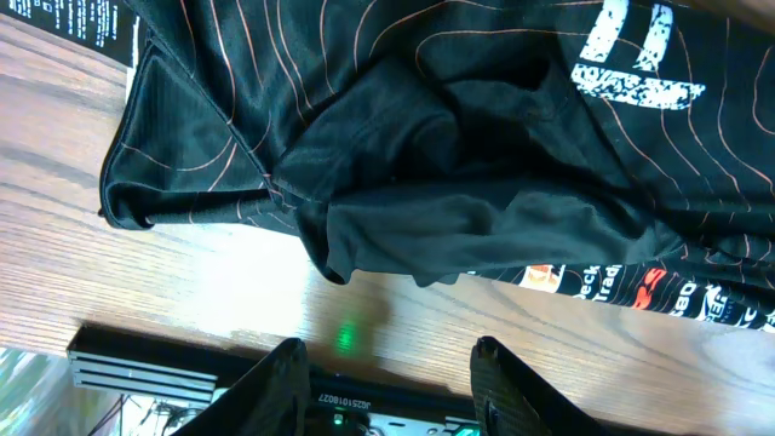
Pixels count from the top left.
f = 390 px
approach-axis distance from the fingertips to the black rail @ x=182, y=362 = 149 millimetres
the bunched cloth @ x=460, y=182 along-axis offset from the gripper tips = 93 millimetres
hand lateral shift for the bunched cloth @ x=460, y=182 = right: 32 millimetres
side shift to align with the black rail @ x=182, y=362 = left: 160 millimetres
